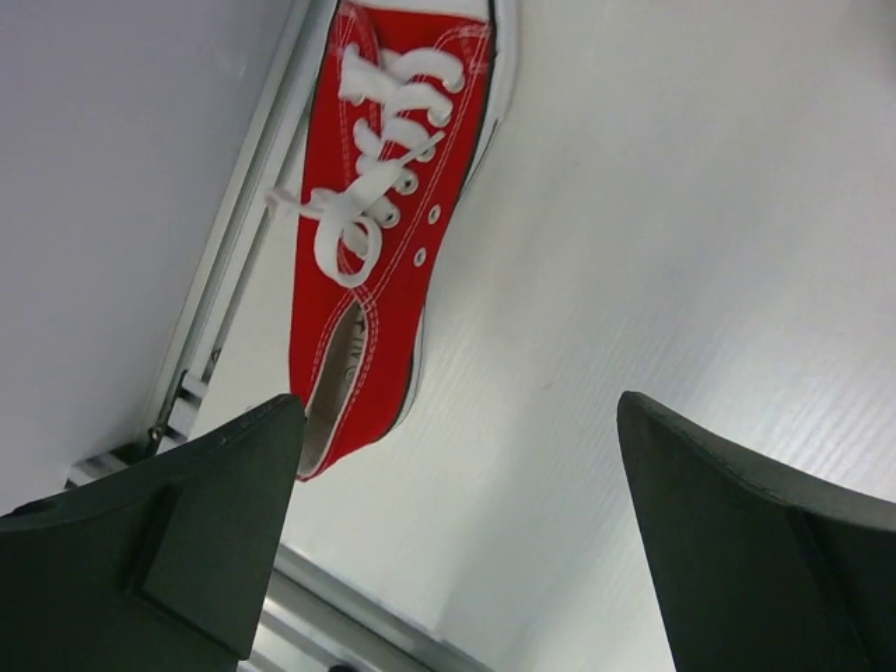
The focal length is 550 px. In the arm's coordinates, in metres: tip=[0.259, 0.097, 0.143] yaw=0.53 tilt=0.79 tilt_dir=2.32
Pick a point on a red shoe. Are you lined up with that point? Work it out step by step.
Red shoe: at (415, 83)
Where the gripper would land if it went straight down: (518, 346)
Error right in the image: about -0.035 m
Error up in the image: about 0.113 m
Image right, in the arm's axes = (cos(yaw), sin(yaw)) = (cos(0.53), sin(0.53)) = (0.863, 0.506)
Image up, in the arm's axes = (-sin(yaw), cos(yaw)) = (-0.506, 0.863)
Move = error right * image right + error up * image up = -0.035 * (0.863, 0.506) + 0.113 * (-0.506, 0.863) = (-0.087, 0.080) m
Goal = tip + move = (0.259, 0.097) + (-0.087, 0.080) = (0.172, 0.177) m
Length of the move = sqrt((-0.087)^2 + 0.080^2) = 0.118 m
Lined up (within 0.02 m)? 0.118 >= 0.02, so no
